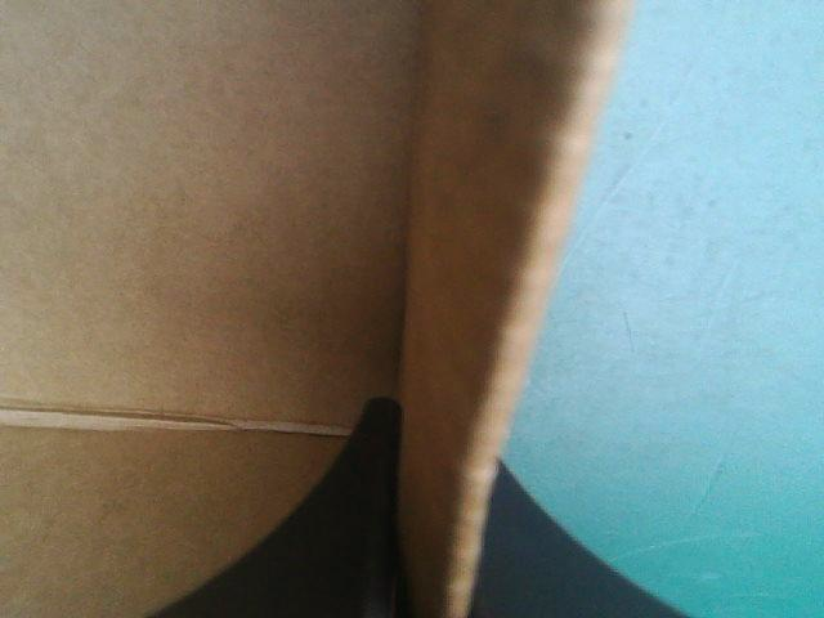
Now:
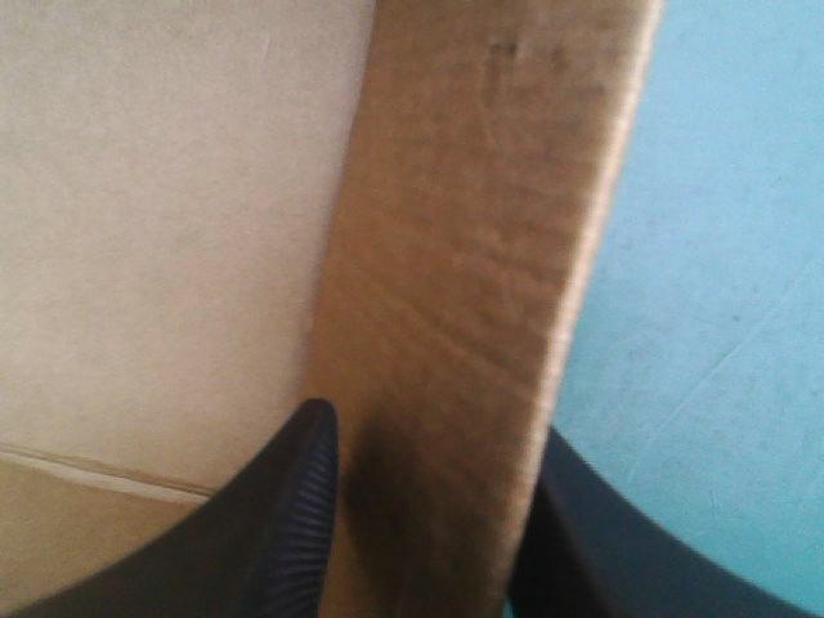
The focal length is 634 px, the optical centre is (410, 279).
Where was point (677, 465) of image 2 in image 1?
[586, 291]
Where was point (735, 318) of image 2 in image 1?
[627, 134]
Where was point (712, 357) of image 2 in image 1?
[609, 176]
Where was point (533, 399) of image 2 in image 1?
moved
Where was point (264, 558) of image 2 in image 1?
on the gripper
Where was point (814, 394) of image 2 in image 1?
[708, 203]
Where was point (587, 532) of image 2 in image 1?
on the gripper
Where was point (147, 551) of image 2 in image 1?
on the gripper
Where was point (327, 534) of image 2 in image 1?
on the gripper
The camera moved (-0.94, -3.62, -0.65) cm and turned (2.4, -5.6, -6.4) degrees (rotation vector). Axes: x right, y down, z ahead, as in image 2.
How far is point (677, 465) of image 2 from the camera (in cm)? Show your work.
In image 1: (586, 291)
Lens distortion: small
With the camera's turn undone = (586, 291) rotated by (-2.4, 5.6, 6.4) degrees = (651, 342)
Parallax in y = 342 − 465 = -123 px
Pixels from centre = 342 − 279 = 63 px
Depth = (focal length × move down − pixels from centre × move ahead) ÷ parallax = (634 × (-3.62) − 63 × (-0.65)) ÷ (-123) = (-2295.08 − (-40.95)) ÷ (-123) = -2254.13 ÷ (-123) = 18.3 cm
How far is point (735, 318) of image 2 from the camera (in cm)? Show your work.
In image 1: (627, 134)
Lens distortion: small
With the camera's turn undone = (627, 134) rotated by (-2.4, 5.6, 6.4) degrees = (711, 186)
Parallax in y = 186 − 318 = -132 px
Pixels from centre = 186 − 279 = -93 px
Depth = (focal length × move down − pixels from centre × move ahead) ÷ parallax = (634 × (-3.62) − (-93) × (-0.65)) ÷ (-132) = (-2295.08 − 60.45) ÷ (-132) = -2355.53 ÷ (-132) = 17.8 cm
